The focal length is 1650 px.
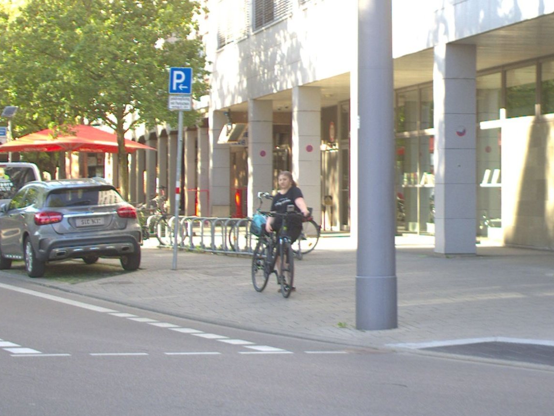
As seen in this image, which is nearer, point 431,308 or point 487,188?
point 431,308

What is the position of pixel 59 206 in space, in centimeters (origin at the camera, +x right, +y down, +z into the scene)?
(-340, -3, 2579)

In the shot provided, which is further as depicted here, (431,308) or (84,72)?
(84,72)

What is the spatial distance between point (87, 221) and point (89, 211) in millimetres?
169

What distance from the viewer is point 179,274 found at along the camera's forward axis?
21.7m

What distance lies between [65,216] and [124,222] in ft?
3.25

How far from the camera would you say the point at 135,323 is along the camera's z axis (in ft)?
49.3

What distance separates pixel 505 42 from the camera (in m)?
32.6

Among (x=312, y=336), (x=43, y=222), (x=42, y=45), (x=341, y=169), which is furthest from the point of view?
(x=341, y=169)

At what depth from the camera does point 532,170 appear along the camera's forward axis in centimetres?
3177

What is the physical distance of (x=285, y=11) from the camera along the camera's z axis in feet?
141

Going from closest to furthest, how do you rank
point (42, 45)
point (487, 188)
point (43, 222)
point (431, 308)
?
1. point (431, 308)
2. point (43, 222)
3. point (487, 188)
4. point (42, 45)

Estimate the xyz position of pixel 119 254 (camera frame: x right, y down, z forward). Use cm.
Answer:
(-247, 72, 2595)

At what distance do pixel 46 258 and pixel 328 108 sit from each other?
15870 millimetres

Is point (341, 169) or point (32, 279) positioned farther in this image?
point (341, 169)

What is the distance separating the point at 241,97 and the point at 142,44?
302 inches

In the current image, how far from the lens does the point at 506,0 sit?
25.6 m

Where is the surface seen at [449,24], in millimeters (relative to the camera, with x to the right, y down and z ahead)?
(3010, -3167, 28615)

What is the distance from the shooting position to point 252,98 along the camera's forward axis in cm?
5342

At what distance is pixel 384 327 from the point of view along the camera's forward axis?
51.1ft

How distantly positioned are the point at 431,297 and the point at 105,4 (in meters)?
24.5

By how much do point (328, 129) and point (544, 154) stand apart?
964 cm

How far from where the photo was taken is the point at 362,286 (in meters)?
19.2
